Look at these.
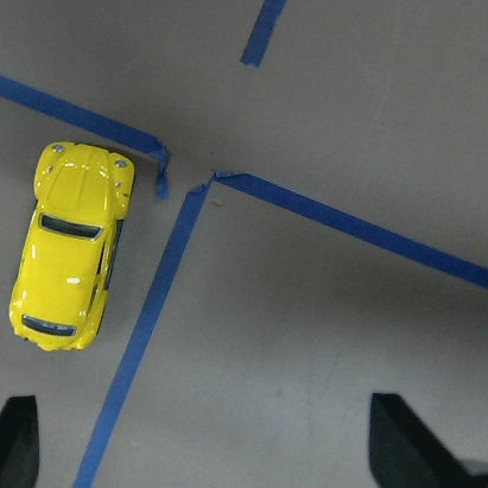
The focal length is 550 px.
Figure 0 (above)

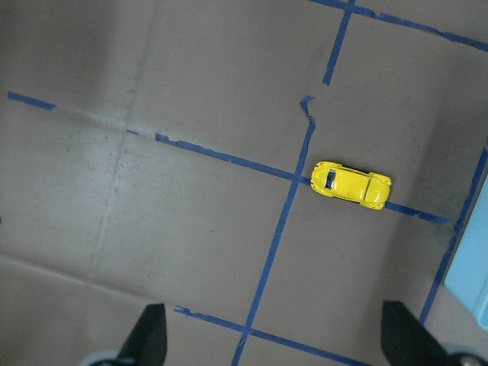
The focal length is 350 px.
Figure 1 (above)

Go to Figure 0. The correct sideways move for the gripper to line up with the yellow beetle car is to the left.
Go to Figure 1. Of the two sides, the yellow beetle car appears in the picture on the right.
